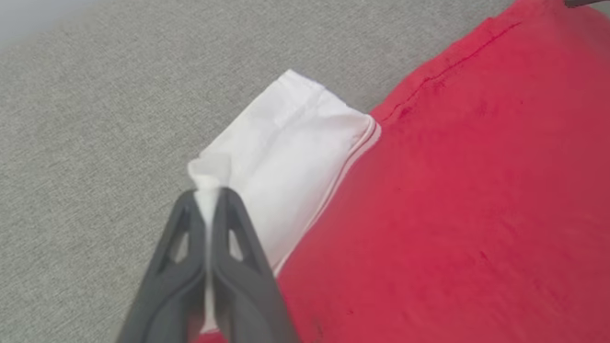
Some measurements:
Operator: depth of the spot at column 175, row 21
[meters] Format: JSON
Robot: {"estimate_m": 0.355}
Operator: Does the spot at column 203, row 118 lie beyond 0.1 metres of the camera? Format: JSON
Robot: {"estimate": true}
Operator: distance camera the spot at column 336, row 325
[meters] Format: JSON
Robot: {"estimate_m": 0.239}
